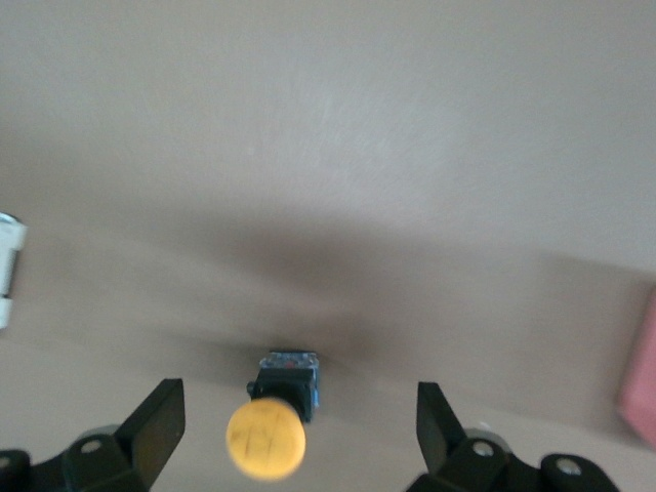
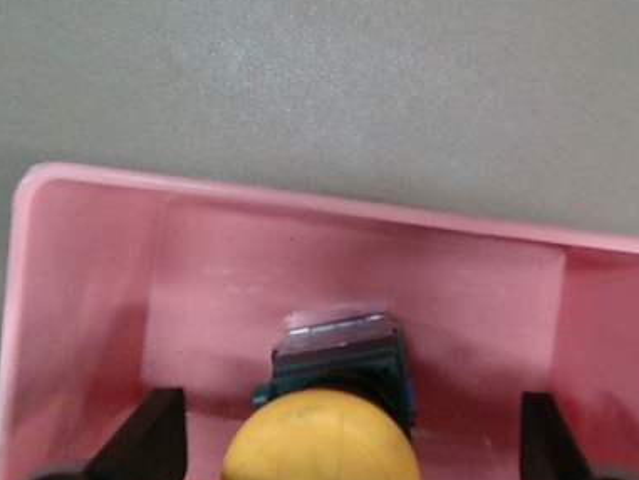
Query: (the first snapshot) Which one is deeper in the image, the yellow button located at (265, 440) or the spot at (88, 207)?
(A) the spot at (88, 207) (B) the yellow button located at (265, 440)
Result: (A) the spot at (88, 207)
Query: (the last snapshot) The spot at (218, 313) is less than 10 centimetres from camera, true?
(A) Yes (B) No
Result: (B) No
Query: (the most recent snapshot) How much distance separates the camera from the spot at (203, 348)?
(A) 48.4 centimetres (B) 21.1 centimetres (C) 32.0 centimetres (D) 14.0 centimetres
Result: (B) 21.1 centimetres
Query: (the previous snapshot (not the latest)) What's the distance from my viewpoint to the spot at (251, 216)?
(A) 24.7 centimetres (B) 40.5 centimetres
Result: (A) 24.7 centimetres
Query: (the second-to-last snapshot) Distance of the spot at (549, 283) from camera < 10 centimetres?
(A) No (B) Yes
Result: (A) No
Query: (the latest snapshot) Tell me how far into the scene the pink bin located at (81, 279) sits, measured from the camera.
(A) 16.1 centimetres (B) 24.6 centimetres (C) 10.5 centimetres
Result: (A) 16.1 centimetres
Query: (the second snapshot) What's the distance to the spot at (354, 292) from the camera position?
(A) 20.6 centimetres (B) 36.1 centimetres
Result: (A) 20.6 centimetres
